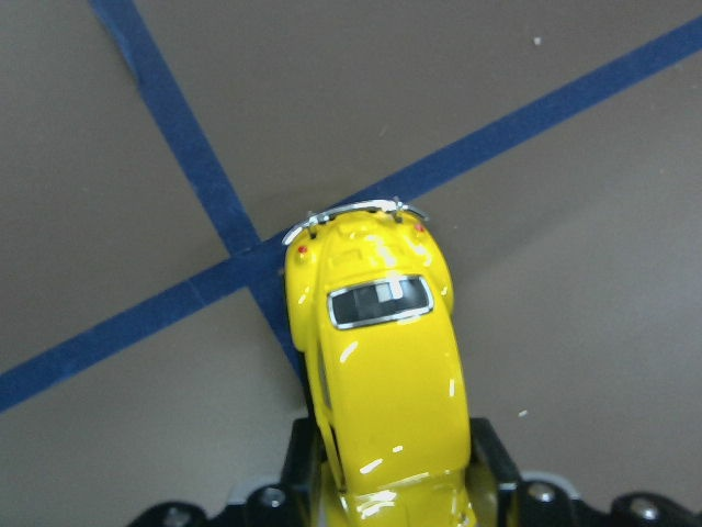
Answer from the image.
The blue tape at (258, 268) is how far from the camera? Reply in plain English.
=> The camera is 15.1 centimeters from the blue tape at (258, 268).
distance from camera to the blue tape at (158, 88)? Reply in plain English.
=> About 13.5 centimeters.
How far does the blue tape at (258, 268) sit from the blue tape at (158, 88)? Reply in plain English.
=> About 5.5 centimeters apart.
